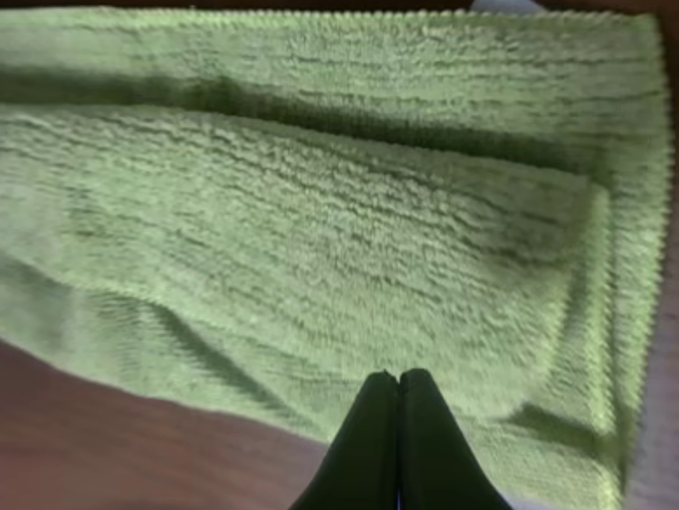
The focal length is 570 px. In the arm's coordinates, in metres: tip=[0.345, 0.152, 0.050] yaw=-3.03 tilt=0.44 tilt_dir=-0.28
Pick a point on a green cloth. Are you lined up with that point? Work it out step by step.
Green cloth: at (285, 201)
Where the gripper would land: (467, 308)
Error right in the image ≈ -0.049 m
Error up in the image ≈ 0.021 m
Image right, in the arm's axes = (cos(yaw), sin(yaw)) = (cos(-3.03), sin(-3.03)) = (-0.994, -0.111)
Image up, in the arm's axes = (-sin(yaw), cos(yaw)) = (0.111, -0.994)
Move = error right × image right + error up × image up = -0.049 × (-0.994, -0.111) + 0.021 × (0.111, -0.994) = (0.051, -0.015) m
Goal = tip + move = (0.345, 0.152) + (0.051, -0.015) = (0.396, 0.137) m
Distance to move = √(0.051² + (-0.015)²) = 0.053 m
Lined up (within 0.02 m)? 0.053 ≥ 0.02, so no
